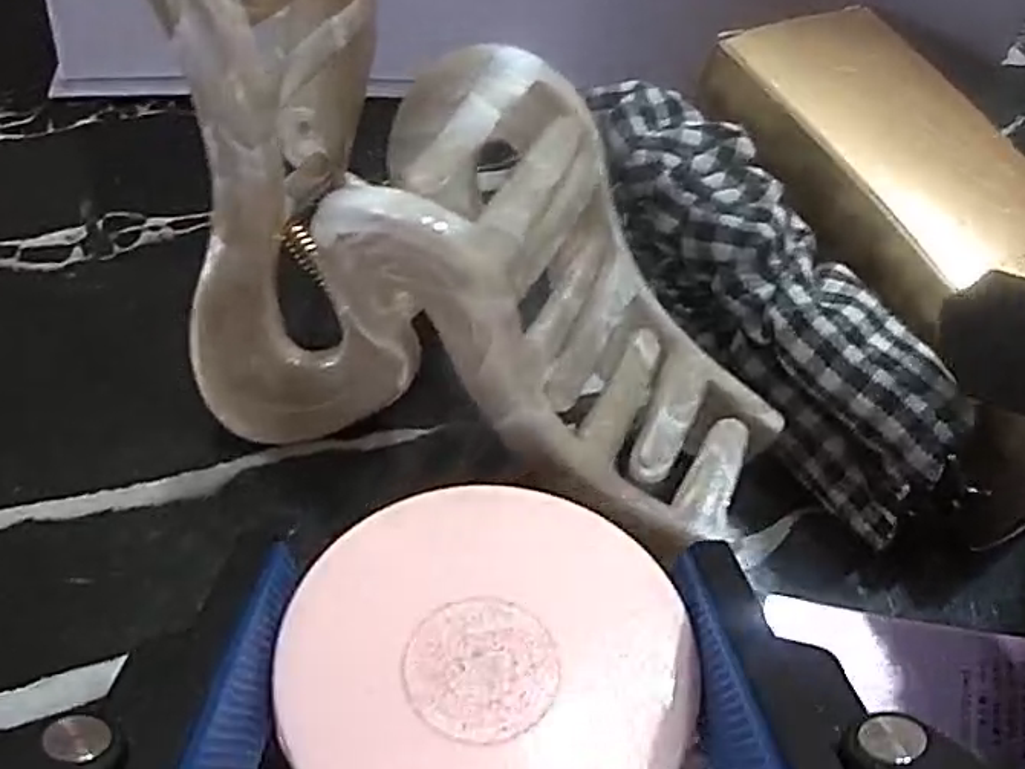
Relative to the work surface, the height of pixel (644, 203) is 0.026 m.
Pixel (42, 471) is 0.000 m above the work surface.
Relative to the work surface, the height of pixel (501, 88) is 0.060 m.
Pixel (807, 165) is 0.032 m above the work surface.
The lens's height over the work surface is 0.134 m.
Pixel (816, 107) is 0.038 m above the work surface.
